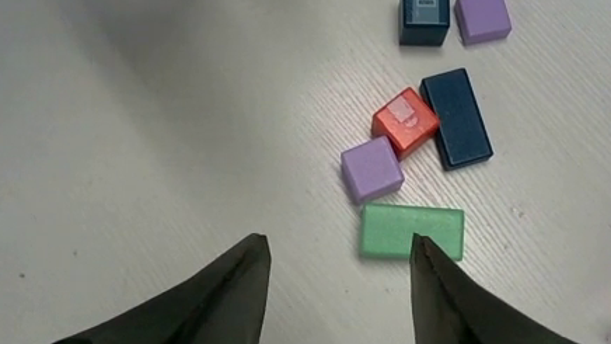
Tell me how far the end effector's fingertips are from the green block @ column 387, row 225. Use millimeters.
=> It's 169 millimeters.
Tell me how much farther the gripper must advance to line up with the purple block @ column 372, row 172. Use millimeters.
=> 129 millimeters along the approach axis.
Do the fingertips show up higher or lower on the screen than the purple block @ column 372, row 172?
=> The fingertips are lower in the frame.
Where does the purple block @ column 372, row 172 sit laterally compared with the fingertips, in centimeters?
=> Close to 1.1 centimeters right.
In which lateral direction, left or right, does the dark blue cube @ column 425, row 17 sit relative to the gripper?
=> Right, that's it.
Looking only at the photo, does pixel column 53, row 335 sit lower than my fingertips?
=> Yes.
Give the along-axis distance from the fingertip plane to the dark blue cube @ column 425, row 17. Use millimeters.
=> Approx. 213 millimeters.
